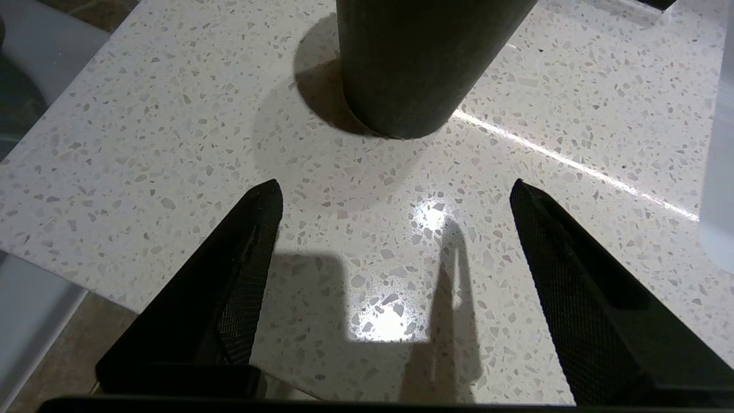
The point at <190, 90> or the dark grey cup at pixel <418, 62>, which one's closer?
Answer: the dark grey cup at pixel <418, 62>
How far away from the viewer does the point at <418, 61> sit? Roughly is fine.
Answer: roughly 13 cm
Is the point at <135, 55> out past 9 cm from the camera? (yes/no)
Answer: yes
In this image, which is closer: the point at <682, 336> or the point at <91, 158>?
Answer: the point at <682, 336>
